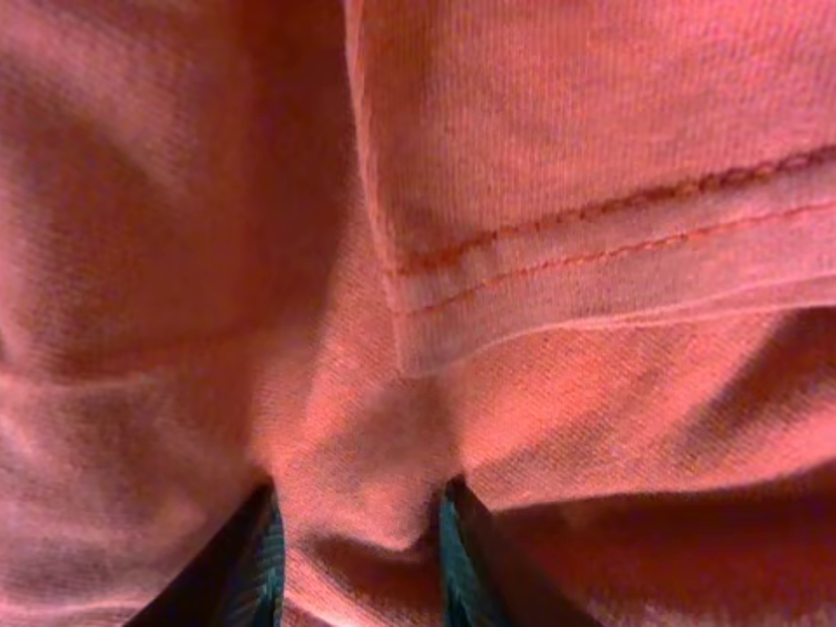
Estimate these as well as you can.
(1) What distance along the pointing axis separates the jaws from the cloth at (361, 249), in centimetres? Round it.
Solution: About 1 cm, forward only.
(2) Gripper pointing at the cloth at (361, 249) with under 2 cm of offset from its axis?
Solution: No.
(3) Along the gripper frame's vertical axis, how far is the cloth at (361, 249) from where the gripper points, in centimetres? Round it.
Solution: Move the gripper 4 cm up.
